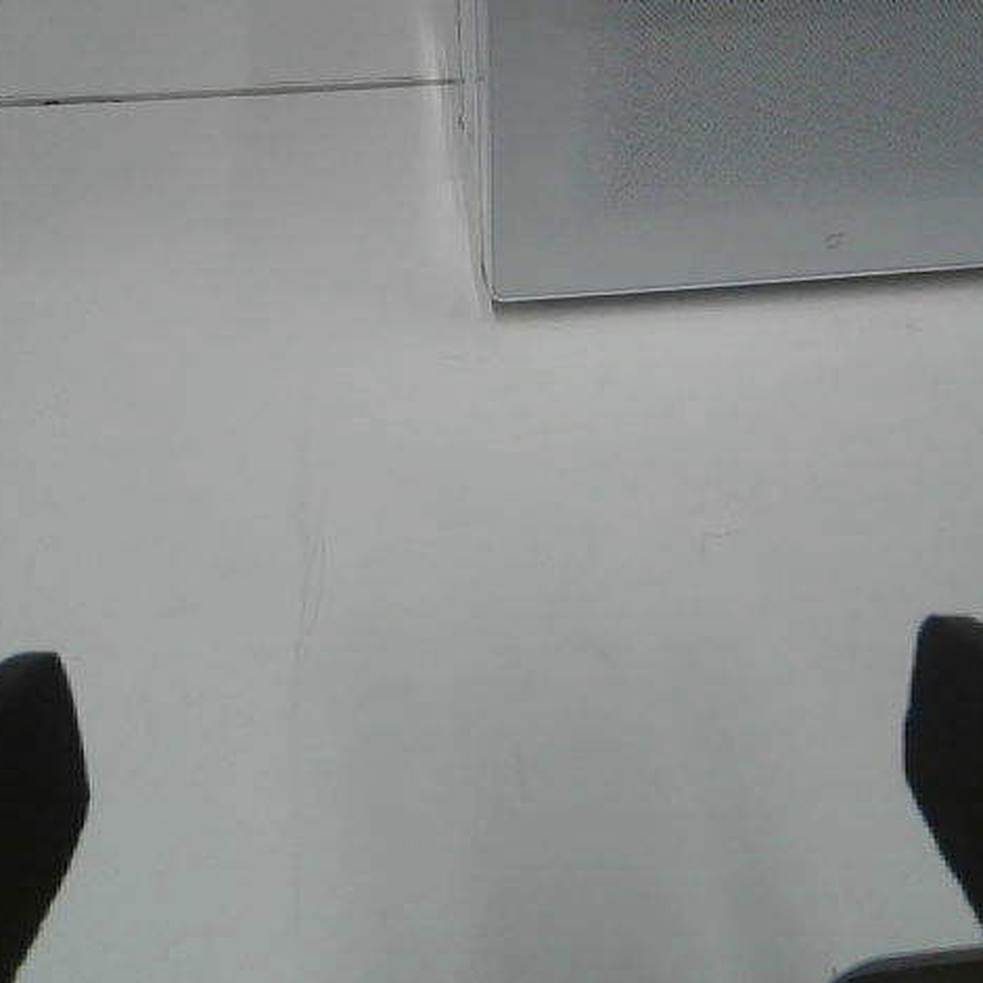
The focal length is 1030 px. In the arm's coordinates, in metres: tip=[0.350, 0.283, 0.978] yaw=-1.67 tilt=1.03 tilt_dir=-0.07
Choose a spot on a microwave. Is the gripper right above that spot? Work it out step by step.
Microwave: pixel (659, 145)
Spot straight below the gripper: below the image
Offset right in the image ≈ 0.067 m
Offset up in the image ≈ 0.346 m
Image right, in the arm's axes = (cos(yaw), sin(yaw)) = (cos(-1.67), sin(-1.67)) = (-0.099, -0.995)
Image up, in the arm's axes = (-sin(yaw), cos(yaw)) = (0.995, -0.099)
Move = offset right · image right + offset up · image up = 0.067 · (-0.099, -0.995) + 0.346 · (0.995, -0.099) = (0.338, -0.101) m
Goal = tip + move = (0.350, 0.283) + (0.338, -0.101) = (0.688, 0.182) m
Length of the move = √(0.338² + (-0.101)²) = 0.353 m
Lined up (within 0.02 m)? 0.353 ≥ 0.02, so no
